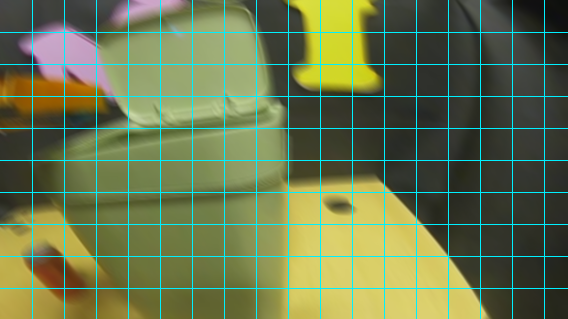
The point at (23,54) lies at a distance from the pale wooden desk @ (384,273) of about 85.1 centimeters.
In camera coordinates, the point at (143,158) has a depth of 17.4 centimeters.
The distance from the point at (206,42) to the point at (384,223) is 48.1 centimeters.
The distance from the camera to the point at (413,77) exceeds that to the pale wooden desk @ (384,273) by 16.9 centimeters.
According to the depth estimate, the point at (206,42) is 32.5 centimeters from the camera.
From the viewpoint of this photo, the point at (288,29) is 49.3 centimeters away.
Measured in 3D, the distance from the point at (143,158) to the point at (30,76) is 55.3 centimeters.
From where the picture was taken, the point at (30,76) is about 41.7 centimeters away.
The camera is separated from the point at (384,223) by 54.7 centimeters.
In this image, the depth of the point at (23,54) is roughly 38.5 centimeters.
